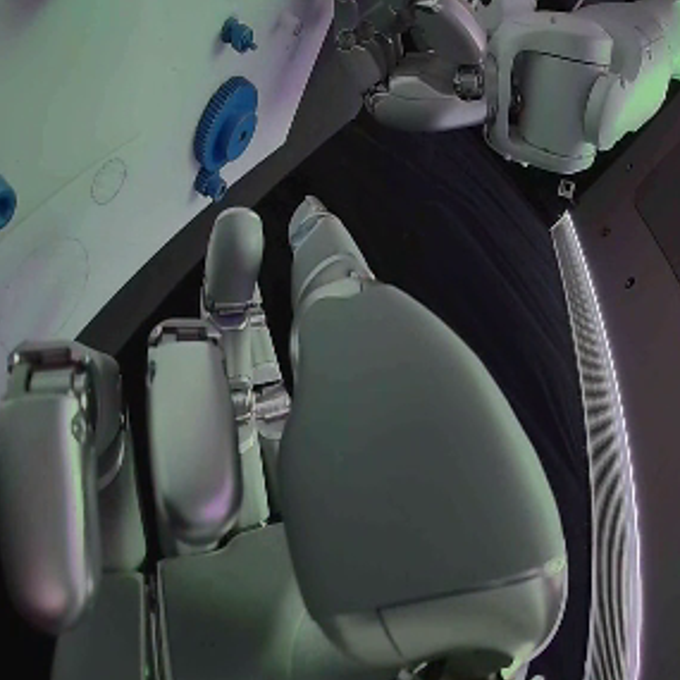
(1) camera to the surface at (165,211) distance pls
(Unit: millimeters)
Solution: Relative to the camera, the surface at (165,211) sits at a depth of 206 mm.
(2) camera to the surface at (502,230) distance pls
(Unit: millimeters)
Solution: Relative to the camera, the surface at (502,230) sits at a depth of 1675 mm.
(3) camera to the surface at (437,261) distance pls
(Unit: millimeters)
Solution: Relative to the camera, the surface at (437,261) sits at a depth of 1163 mm.
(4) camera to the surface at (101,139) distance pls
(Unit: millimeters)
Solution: Relative to the camera, the surface at (101,139) sits at a depth of 112 mm.
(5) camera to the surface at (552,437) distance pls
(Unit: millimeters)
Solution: Relative to the camera, the surface at (552,437) sits at a depth of 1168 mm.
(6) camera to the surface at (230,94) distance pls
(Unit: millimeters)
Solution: Relative to the camera, the surface at (230,94) sits at a depth of 180 mm.
